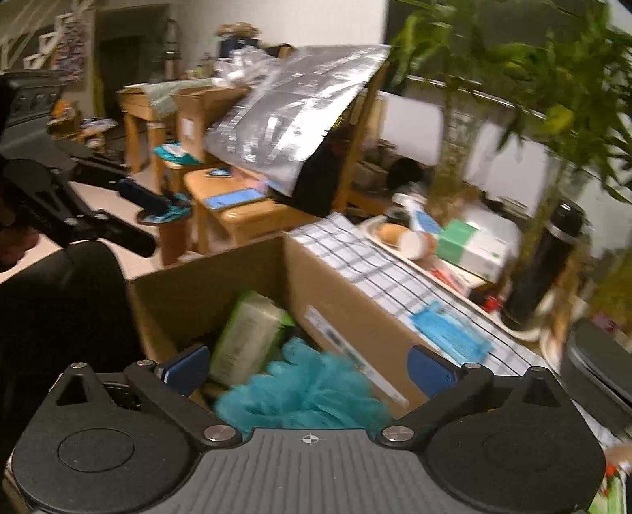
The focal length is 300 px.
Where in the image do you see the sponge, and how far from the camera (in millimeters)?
[302,389], 190 millimeters

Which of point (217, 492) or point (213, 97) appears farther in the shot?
point (213, 97)

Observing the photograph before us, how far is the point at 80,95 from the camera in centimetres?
246.5

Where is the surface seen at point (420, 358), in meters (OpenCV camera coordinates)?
(0.043, 0.041, 0.114)

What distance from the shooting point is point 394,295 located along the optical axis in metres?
0.497

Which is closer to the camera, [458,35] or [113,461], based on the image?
[113,461]

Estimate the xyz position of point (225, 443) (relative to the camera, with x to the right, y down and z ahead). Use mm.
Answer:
(-19, 38, 52)

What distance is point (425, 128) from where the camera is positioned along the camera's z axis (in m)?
1.175

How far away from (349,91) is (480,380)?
80.3 centimetres

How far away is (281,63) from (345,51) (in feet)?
0.981

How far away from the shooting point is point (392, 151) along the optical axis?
46.19 inches

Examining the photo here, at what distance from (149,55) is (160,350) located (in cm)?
449.9

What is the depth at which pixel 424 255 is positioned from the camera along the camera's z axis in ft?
1.817

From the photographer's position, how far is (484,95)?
49.3 cm

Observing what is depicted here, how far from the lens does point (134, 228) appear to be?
187 millimetres

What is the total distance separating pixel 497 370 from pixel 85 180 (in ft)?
1.822

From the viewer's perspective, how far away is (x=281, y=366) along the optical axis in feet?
0.689

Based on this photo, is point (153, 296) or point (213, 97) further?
point (213, 97)
